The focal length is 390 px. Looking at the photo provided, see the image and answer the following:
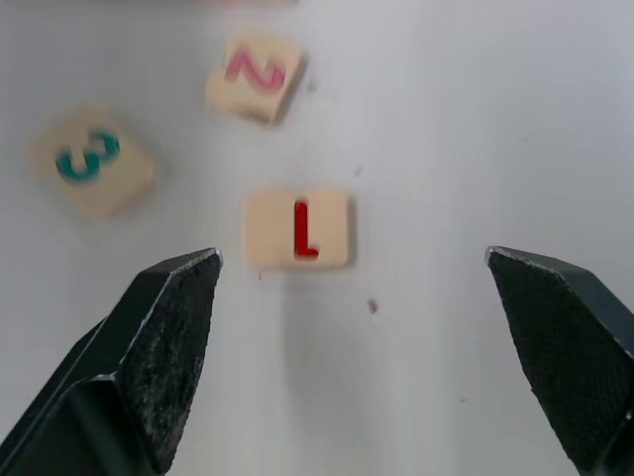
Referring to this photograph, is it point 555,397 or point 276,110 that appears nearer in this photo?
point 555,397

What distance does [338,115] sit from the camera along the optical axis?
0.495 ft

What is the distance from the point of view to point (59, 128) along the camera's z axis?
138mm

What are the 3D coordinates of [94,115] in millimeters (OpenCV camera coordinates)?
(-81, -43, 140)

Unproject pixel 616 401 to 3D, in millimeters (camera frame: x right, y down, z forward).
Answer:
(47, 26, 60)

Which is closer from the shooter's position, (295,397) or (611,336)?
(611,336)

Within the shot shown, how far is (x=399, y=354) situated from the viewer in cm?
13.1

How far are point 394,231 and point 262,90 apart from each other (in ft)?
0.242

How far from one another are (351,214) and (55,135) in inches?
4.30

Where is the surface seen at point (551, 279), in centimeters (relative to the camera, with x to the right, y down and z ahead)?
(4.6, 0.9, 7.6)

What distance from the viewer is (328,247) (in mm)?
137

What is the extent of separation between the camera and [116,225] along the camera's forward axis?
5.17 inches

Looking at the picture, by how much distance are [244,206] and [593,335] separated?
0.350 ft

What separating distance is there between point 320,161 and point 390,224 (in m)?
0.035

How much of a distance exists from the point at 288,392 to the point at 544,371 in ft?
0.248

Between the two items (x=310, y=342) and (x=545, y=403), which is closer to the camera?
(x=545, y=403)

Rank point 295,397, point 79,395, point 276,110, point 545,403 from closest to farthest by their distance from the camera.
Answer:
1. point 79,395
2. point 545,403
3. point 295,397
4. point 276,110

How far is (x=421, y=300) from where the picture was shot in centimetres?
13.5

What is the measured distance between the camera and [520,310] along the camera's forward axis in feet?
0.284

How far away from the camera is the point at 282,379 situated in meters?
0.125

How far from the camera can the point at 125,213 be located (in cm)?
13.3

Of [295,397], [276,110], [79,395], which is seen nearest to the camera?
[79,395]

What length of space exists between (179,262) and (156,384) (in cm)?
2.7
